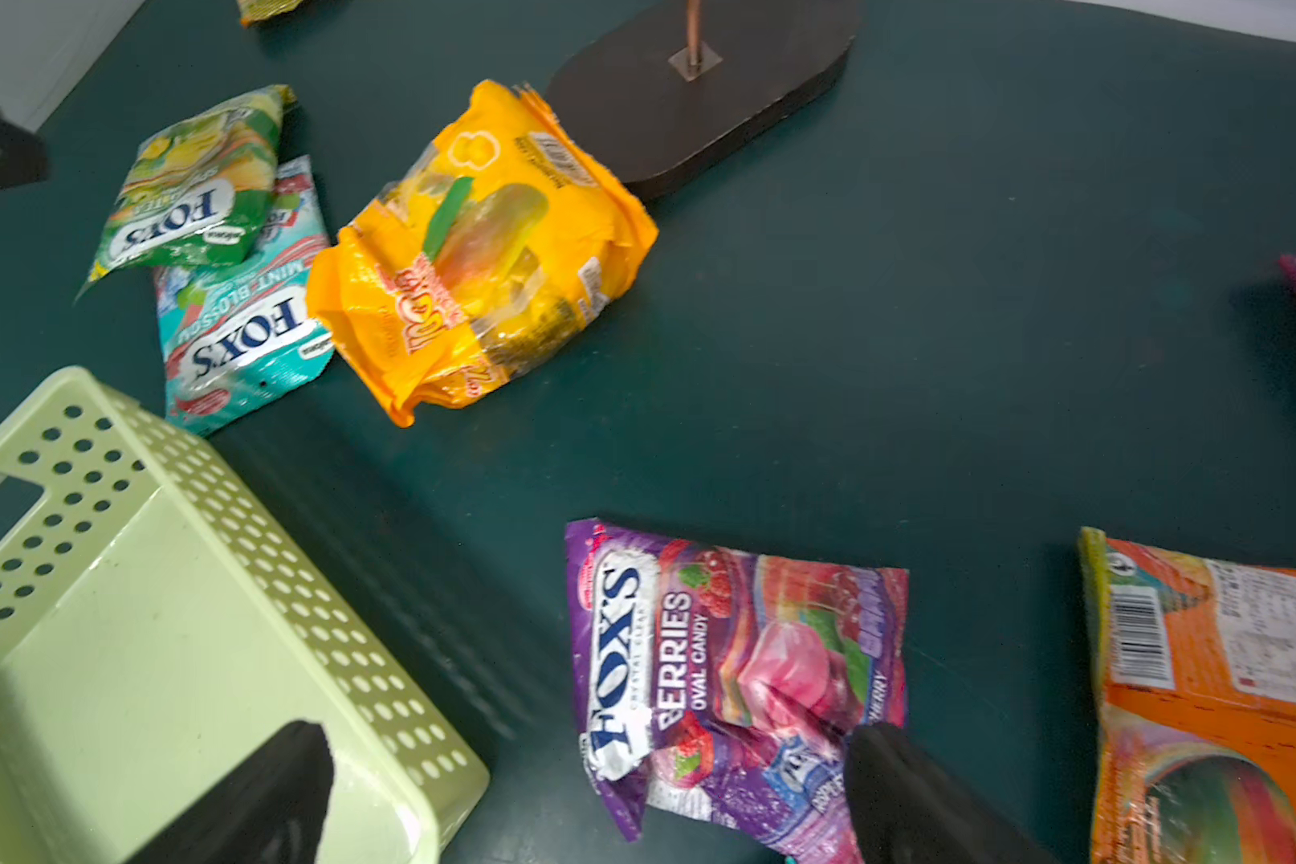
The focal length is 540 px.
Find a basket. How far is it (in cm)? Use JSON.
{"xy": [11, 725], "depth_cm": 31.5}
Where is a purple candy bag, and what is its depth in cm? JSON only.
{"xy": [734, 654], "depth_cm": 22.0}
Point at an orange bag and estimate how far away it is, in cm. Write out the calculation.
Location: (488, 253)
Endpoints: (358, 372), (586, 155)
Apparent size = √((586 - 358)² + (372 - 155)²) = 315 px
Physical size ≈ 16.7 cm
Distance = focal length · physical size / apparent size = 540 · 16.7 / 315 = 28.6 cm
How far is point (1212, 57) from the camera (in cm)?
31.9
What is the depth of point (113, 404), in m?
0.274
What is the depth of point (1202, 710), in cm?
20.8
